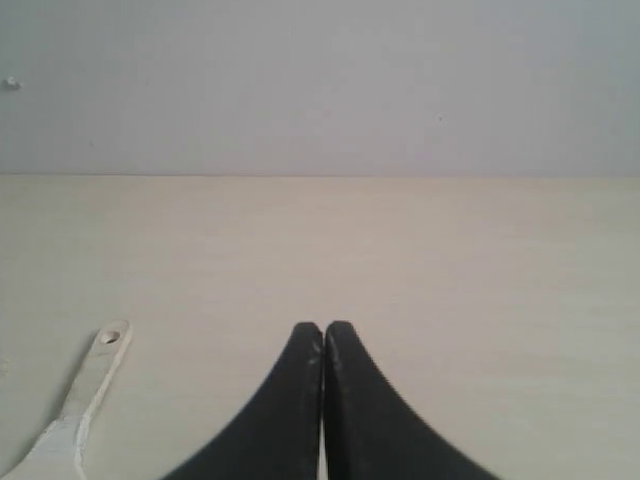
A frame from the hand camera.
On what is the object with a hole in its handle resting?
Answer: It is resting on a flat, light beige surface.
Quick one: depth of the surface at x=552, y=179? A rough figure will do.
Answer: 27 in from the camera.
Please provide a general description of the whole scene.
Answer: The photograph shows a mostly empty, light-coloured surface in front of a plain greyish wall. A pale utensil-like object with a hole near the end of its handle lies at the lower left, partly out of view. Two dark, pointed gripper fingers extend upward from the bottom edge and meet near the centre.
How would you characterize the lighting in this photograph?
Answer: Soft and somewhat dim
